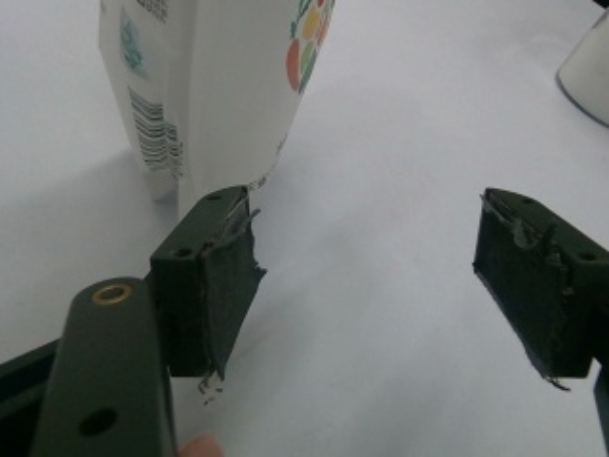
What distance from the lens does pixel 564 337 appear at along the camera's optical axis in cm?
7.3

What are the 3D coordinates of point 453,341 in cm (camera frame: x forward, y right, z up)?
(13.9, 5.2, -3.9)

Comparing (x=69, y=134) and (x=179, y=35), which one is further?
(x=69, y=134)

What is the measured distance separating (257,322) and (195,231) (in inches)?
2.13

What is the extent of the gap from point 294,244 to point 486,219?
0.069 meters

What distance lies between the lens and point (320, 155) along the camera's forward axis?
17.8 cm

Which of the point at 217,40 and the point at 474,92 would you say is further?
the point at 474,92

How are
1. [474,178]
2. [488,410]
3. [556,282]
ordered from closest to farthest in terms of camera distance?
[556,282] → [488,410] → [474,178]

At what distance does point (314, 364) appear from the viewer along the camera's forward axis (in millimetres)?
123

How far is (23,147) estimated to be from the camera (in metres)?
0.144

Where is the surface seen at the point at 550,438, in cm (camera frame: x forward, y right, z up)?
(12.6, 7.9, -6.8)

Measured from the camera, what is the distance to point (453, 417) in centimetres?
12.3

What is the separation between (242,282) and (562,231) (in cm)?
6.8

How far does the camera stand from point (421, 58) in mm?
255

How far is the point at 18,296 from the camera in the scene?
11.6 centimetres

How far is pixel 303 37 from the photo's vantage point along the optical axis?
4.14 inches

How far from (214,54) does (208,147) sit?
0.023 meters
